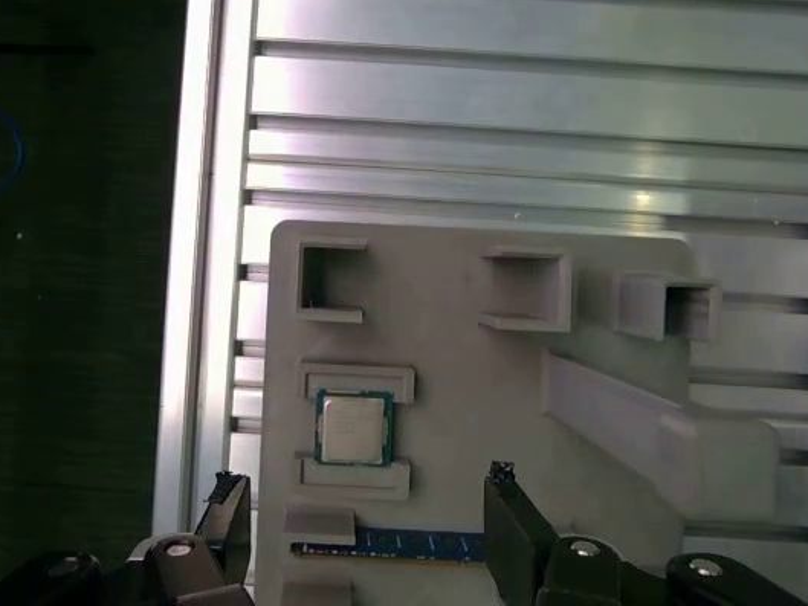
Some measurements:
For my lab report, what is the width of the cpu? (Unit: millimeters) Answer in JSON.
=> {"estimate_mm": 38}
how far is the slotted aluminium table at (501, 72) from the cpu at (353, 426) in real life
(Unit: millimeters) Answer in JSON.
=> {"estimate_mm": 200}
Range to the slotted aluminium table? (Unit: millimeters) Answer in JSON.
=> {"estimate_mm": 322}
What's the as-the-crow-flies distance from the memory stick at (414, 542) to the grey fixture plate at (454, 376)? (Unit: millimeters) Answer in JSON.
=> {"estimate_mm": 84}
